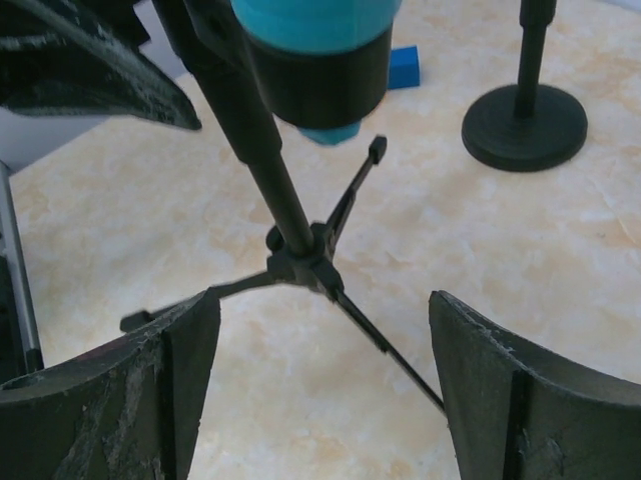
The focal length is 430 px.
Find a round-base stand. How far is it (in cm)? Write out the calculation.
Position in the image: (528, 144)
Opposite edges: (462, 128), (587, 128)
Size in the image = 587 − 462 = 125 px
True size ≈ 10.8 cm
Distance = focal length × true size / size in the image = 430 × 10.8 / 125 = 37.2 cm
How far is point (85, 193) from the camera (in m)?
0.520
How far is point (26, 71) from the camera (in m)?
0.129
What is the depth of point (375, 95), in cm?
8.7
